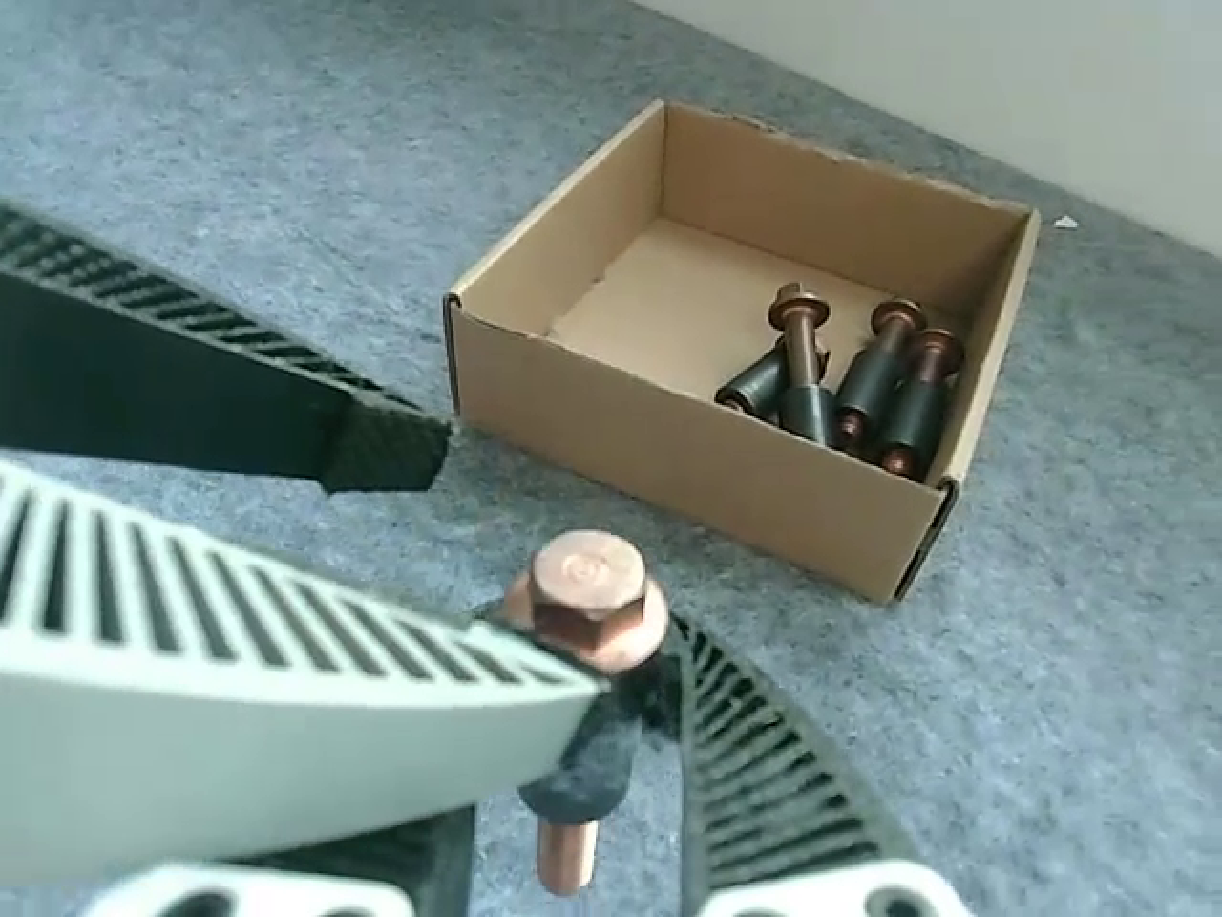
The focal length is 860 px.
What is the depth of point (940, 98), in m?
0.447
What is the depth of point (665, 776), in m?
0.209
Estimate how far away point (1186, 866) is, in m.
0.203
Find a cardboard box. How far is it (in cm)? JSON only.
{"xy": [596, 329], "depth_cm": 32.3}
